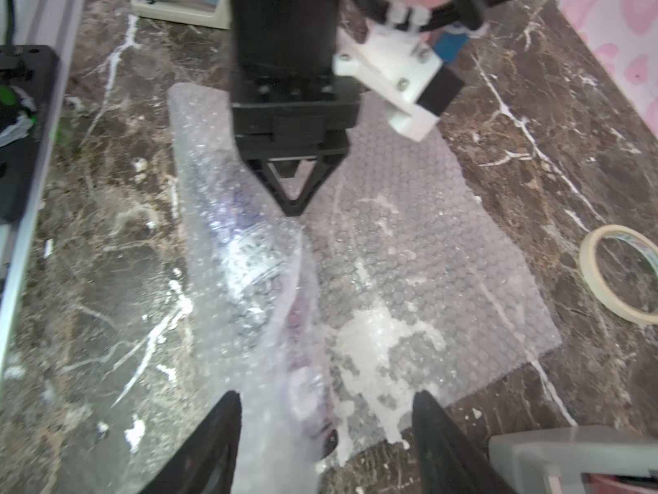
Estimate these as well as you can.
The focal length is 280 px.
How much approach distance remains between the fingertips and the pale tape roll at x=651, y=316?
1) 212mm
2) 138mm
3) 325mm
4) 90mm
2
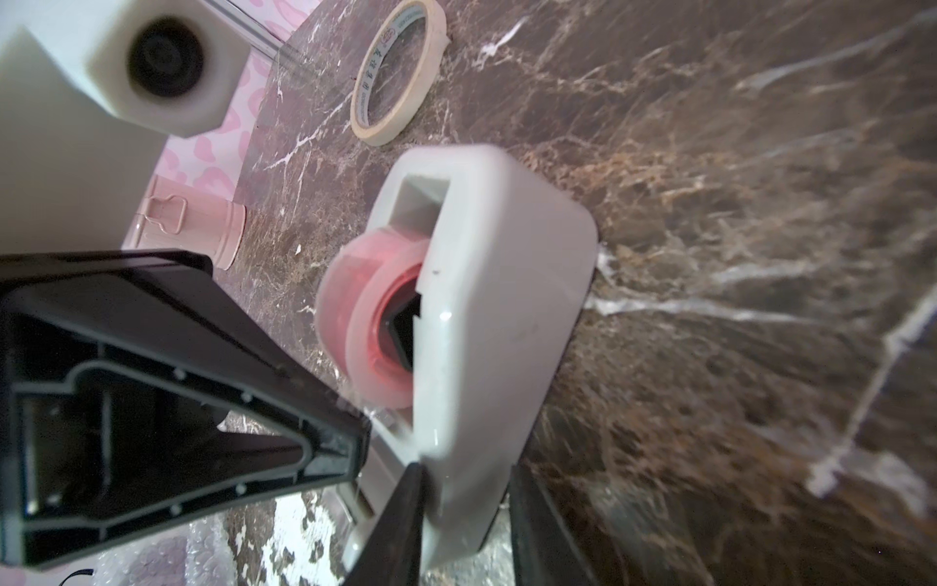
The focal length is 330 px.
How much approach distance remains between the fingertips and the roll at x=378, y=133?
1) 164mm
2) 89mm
1
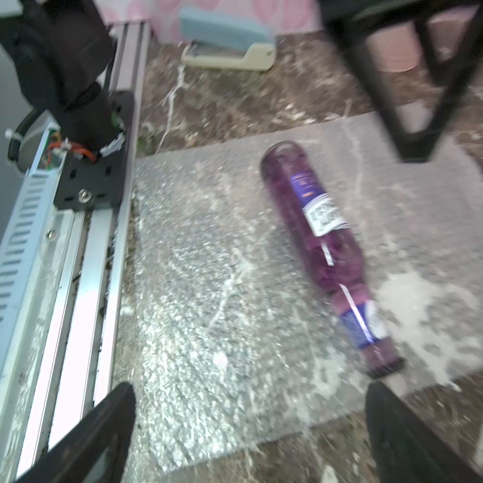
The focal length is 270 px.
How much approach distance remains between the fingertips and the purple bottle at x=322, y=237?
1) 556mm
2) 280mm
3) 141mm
3
